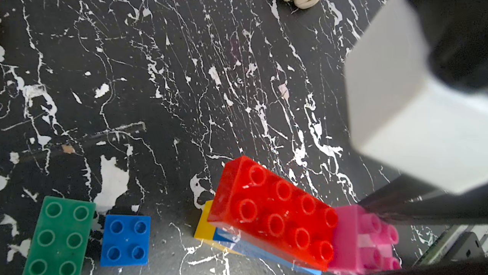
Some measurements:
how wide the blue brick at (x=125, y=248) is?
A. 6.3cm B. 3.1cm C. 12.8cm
B
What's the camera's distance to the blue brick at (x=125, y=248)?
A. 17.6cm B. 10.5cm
A
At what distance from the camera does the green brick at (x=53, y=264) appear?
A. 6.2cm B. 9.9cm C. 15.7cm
C
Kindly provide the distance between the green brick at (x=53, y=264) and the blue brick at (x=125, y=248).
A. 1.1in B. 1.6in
B
